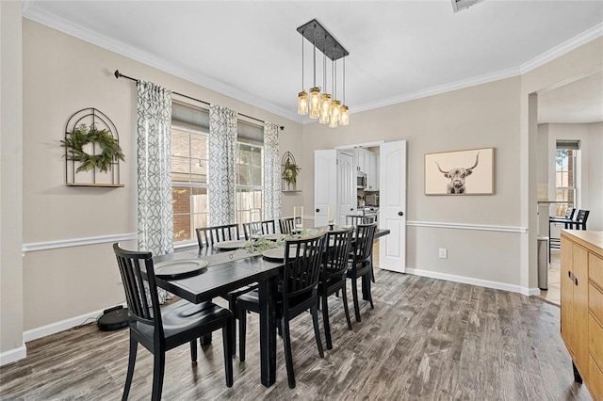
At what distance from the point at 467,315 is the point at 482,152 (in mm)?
2217

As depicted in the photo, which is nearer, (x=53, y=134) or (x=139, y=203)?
(x=53, y=134)

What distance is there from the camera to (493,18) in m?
2.50

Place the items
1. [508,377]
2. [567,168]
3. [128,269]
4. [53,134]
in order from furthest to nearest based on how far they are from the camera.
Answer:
[567,168]
[53,134]
[508,377]
[128,269]

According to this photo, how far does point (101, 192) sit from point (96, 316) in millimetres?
1275

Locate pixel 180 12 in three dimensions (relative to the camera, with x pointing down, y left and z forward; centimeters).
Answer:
(-169, 109, 243)

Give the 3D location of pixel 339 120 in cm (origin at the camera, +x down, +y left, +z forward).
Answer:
(-85, -41, 287)

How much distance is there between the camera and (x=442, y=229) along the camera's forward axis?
411 centimetres

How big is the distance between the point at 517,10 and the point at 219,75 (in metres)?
3.31

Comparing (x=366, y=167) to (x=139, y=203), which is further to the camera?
(x=366, y=167)

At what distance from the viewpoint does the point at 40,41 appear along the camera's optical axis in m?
2.43

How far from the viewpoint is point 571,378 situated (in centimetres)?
189

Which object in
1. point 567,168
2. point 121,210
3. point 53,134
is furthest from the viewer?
point 567,168

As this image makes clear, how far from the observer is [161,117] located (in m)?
3.21

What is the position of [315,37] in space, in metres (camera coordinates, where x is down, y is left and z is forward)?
(-1.66, -0.14, 2.75)

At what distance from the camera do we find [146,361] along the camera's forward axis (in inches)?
83.5

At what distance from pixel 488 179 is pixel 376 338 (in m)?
2.74

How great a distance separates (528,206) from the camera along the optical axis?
3.45 metres

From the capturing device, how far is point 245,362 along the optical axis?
82.7 inches

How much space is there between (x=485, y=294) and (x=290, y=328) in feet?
8.66

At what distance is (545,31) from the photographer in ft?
8.89

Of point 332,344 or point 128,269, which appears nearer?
point 128,269

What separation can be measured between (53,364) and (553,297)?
5145 mm
